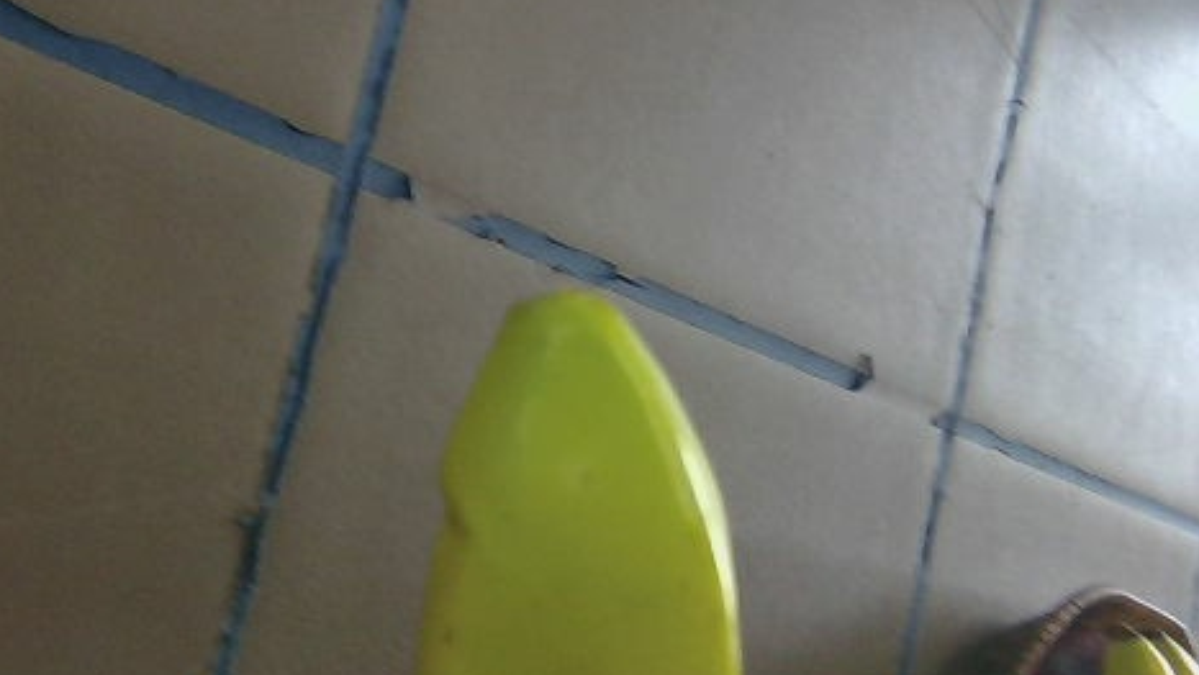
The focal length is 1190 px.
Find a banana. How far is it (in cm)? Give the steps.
Pixel: (581, 604)
Endpoints: (430, 583), (733, 583)
Size in pixels = 733 - 430 = 303 px
True size ~ 3.8 cm
Depth = focal length * true size / size in pixels = 1190 * 3.8 / 303 = 14.9 cm
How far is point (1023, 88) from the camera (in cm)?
64.5
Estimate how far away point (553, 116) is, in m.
0.425
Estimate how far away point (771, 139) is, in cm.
50.7
